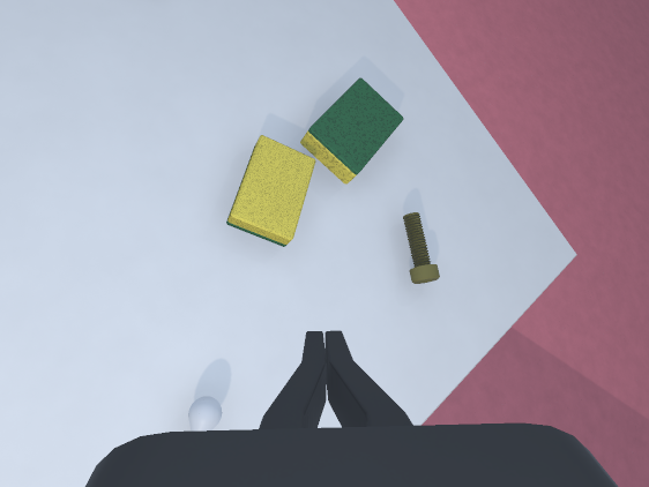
Is the bulb seen at (204, 413) or is the bolt seen at (419, 251) the farther one from the camera?

bolt

Is the spot at (19, 365) or is the sponge seen at (271, 192) the farther one from the camera?

sponge seen at (271, 192)

Is the spot at (386, 330) or is the spot at (82, 200) the farther one from the camera?

spot at (386, 330)

Is the spot at (642, 479) or is the spot at (315, 329) the farther one from the camera?

spot at (642, 479)

Is the spot at (629, 327) or is the spot at (107, 442) the farther one from the camera?

spot at (629, 327)

